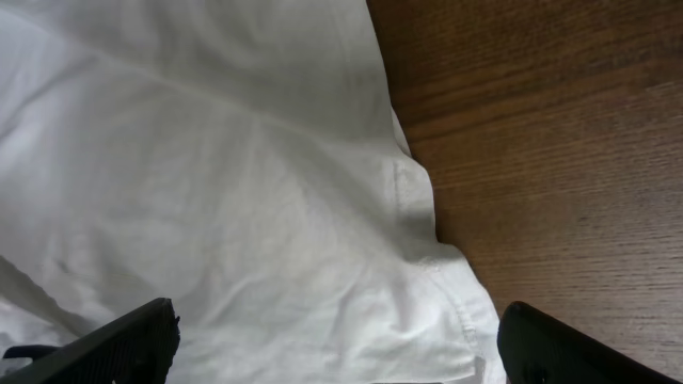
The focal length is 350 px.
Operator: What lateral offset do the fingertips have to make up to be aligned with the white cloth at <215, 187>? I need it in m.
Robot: 0.088 metres left
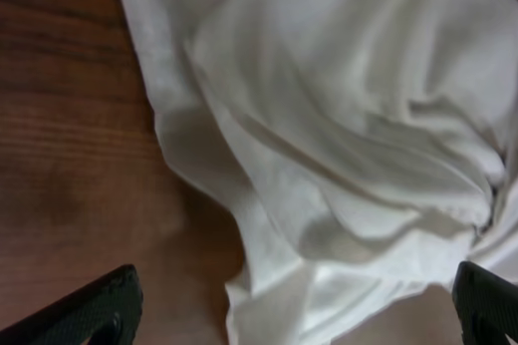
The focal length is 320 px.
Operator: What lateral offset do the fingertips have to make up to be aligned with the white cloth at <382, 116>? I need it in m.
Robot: 0.033 metres right
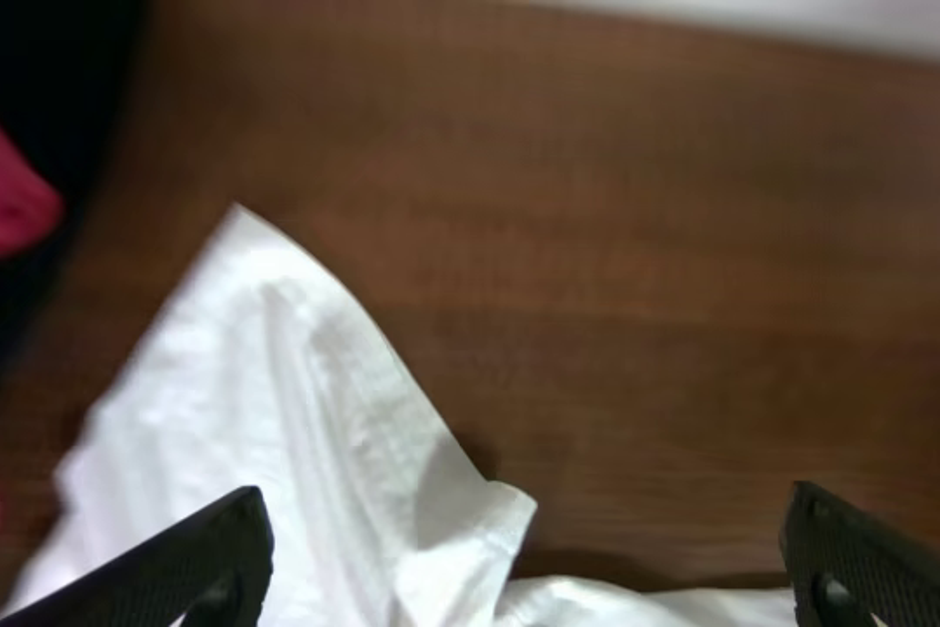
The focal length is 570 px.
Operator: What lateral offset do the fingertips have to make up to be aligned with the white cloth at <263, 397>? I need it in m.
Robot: 0.102 metres left
